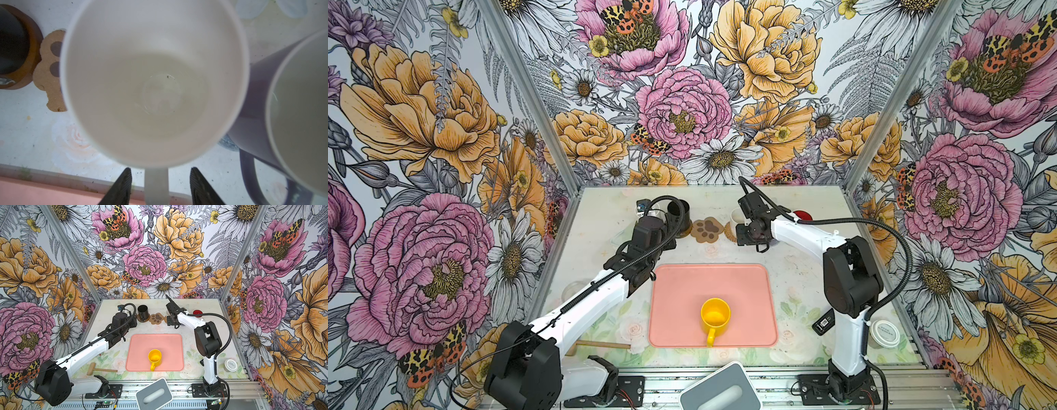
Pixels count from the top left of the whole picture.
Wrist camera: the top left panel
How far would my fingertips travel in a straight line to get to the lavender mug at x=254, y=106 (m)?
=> Approximately 0.082 meters
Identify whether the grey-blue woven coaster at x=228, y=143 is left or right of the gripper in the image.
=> Right
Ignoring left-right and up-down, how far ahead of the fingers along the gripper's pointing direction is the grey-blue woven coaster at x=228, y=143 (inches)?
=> Approximately 2.0 inches
